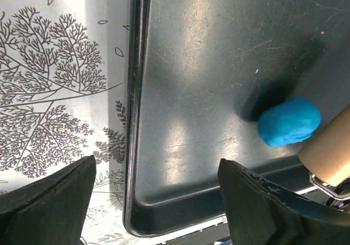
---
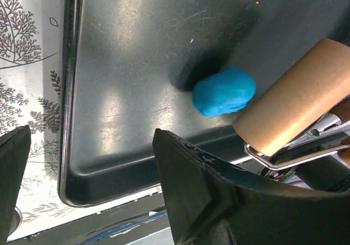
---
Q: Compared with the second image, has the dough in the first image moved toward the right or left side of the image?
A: right
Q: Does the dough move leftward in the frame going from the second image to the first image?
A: no
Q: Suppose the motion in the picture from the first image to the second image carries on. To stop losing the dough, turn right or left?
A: left
